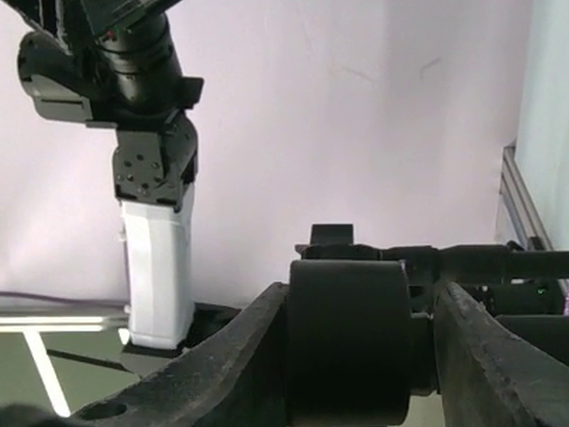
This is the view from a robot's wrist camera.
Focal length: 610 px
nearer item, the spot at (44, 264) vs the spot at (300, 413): The spot at (300, 413)
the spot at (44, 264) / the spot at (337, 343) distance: 41.3in
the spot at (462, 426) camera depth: 3.6in
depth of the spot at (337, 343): 4.6in
